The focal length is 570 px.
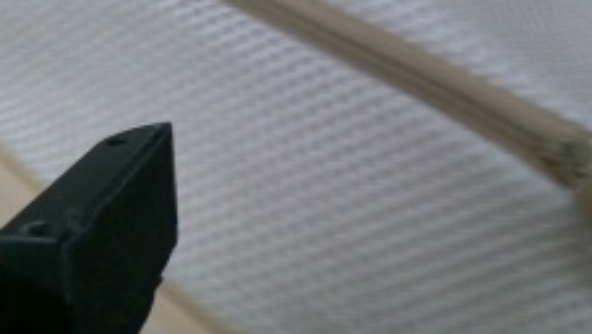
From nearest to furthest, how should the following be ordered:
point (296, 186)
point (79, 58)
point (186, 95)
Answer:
point (296, 186) < point (186, 95) < point (79, 58)

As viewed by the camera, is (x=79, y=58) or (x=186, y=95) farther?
(x=79, y=58)

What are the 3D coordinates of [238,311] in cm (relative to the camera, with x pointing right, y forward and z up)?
(-1.3, 13.2, -3.2)

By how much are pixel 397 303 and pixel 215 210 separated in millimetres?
50

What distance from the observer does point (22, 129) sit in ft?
0.582

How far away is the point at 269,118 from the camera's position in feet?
0.438

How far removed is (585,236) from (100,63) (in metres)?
0.138

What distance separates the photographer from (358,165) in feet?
0.385

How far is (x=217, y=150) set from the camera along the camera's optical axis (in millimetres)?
141

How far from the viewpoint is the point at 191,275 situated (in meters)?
0.133

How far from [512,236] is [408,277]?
2.1 cm

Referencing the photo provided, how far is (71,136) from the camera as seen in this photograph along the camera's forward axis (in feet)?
0.561

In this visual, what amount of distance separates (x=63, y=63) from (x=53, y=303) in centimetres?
12.8

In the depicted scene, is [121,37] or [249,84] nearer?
[249,84]

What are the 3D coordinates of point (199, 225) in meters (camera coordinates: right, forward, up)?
(-0.022, 0.136, -0.013)

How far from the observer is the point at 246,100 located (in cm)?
14.0

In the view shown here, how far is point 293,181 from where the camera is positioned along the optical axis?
0.125 m
